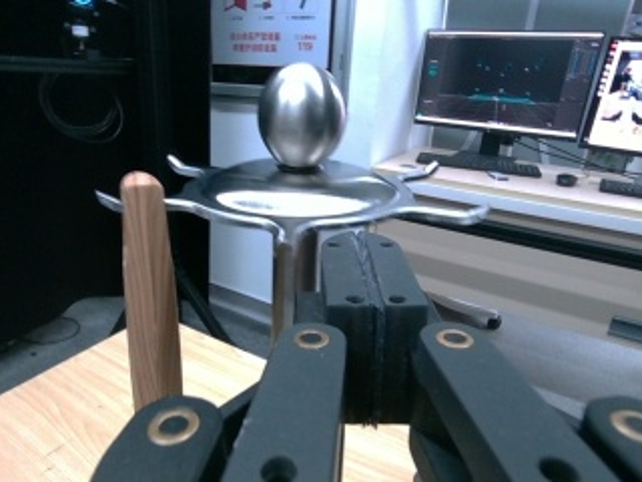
With a horizontal ruler's zero at the left edge of the photo, which has the smaller reading, the metal ball or the wooden handle?
the wooden handle
If this photo were flipped horizontally, which side would the wooden handle be on, left or right?
right
Sweeping a ruler's edge bottom-to-top across the picture, which object does it meet first, the wooden handle or the metal ball?
the wooden handle
